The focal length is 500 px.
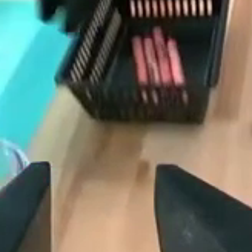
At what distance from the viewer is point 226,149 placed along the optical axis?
1.162ft

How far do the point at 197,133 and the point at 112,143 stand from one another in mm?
61

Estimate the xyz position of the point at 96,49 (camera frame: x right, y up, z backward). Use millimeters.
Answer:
(-25, 63, -407)

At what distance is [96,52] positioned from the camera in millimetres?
407

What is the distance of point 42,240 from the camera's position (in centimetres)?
8.2

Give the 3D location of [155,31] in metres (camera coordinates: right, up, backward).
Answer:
(0.025, 0.083, -0.440)

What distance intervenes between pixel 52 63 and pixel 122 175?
4.45 inches

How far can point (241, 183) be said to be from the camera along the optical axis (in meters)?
0.334

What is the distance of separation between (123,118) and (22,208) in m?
0.297

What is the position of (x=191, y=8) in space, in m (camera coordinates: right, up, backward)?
(0.056, 0.104, -0.446)

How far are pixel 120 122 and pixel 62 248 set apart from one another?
0.110m

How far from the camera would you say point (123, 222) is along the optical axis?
0.327 m

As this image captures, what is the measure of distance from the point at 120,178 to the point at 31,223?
0.904ft

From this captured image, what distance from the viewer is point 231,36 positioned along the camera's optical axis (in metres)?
0.432

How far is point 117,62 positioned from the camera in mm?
431

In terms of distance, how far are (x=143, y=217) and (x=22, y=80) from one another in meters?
0.130

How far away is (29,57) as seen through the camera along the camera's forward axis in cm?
36.3

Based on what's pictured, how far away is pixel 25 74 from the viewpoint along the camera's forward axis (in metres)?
0.359
